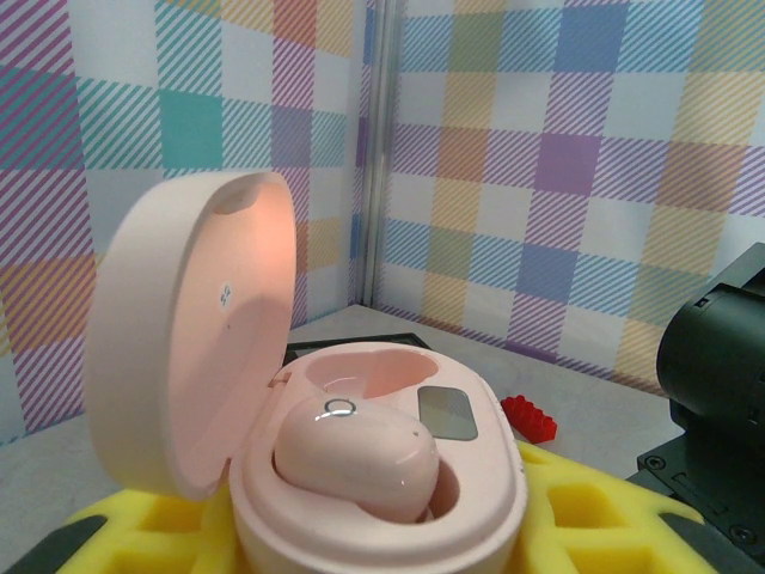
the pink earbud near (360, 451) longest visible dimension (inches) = 0.9
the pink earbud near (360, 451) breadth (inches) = 0.6
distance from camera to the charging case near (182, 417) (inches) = 2.5
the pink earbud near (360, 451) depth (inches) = 2.4
